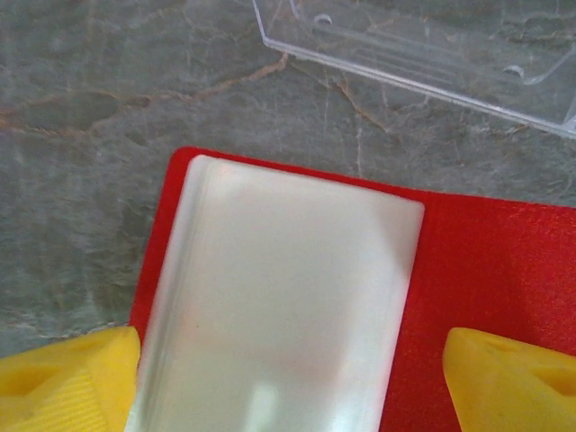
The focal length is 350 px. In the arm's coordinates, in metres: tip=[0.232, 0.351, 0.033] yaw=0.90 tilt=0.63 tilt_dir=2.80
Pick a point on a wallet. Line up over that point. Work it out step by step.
Wallet: pixel (486, 261)
Spot straight below the gripper: (295, 342)
Error right in the picture ≈ 0.053 m
Error up in the picture ≈ 0.022 m
Picture right, in the arm's axes = (cos(yaw), sin(yaw)) = (cos(0.90), sin(0.90)) = (0.622, 0.783)
Picture up, in the arm's axes = (-sin(yaw), cos(yaw)) = (-0.783, 0.622)
Move = error right * picture right + error up * picture up = 0.053 * (0.622, 0.783) + 0.022 * (-0.783, 0.622) = (0.016, 0.055) m
New position = tip + move = (0.232, 0.351) + (0.016, 0.055) = (0.248, 0.406) m
Distance to move = sqrt(0.016^2 + 0.055^2) = 0.057 m
Lined up before moving (within 0.02 m)? 0.057 >= 0.02, so no
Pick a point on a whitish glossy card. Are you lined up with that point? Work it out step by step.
Whitish glossy card: pixel (288, 297)
Spot straight below the gripper: (295, 342)
Error right in the picture ≈ -0.002 m
Error up in the picture ≈ 0.012 m
Picture right, in the arm's axes = (cos(yaw), sin(yaw)) = (cos(0.90), sin(0.90)) = (0.622, 0.783)
Picture up, in the arm's axes = (-sin(yaw), cos(yaw)) = (-0.783, 0.622)
Move = error right * picture right + error up * picture up = -0.002 * (0.622, 0.783) + 0.012 * (-0.783, 0.622) = (-0.011, 0.006) m
New position = tip + move = (0.232, 0.351) + (-0.011, 0.006) = (0.221, 0.357) m
Distance to move = sqrt((-0.011)^2 + 0.006^2) = 0.013 m
Lined up (within 0.02 m)? 0.013 < 0.02, so yes
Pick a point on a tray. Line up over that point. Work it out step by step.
Tray: pixel (423, 45)
Spot straight below the gripper: (295, 342)
Error right in the picture ≈ 0.040 m
Error up in the picture ≈ 0.091 m
Picture right, in the arm's axes = (cos(yaw), sin(yaw)) = (cos(0.90), sin(0.90)) = (0.622, 0.783)
Picture up, in the arm's axes = (-sin(yaw), cos(yaw)) = (-0.783, 0.622)
Move = error right * picture right + error up * picture up = 0.040 * (0.622, 0.783) + 0.091 * (-0.783, 0.622) = (-0.046, 0.088) m
New position = tip + move = (0.232, 0.351) + (-0.046, 0.088) = (0.186, 0.439) m
Distance to move = sqrt((-0.046)^2 + 0.088^2) = 0.099 m
Lined up before moving (within 0.02 m)? 0.099 >= 0.02, so no
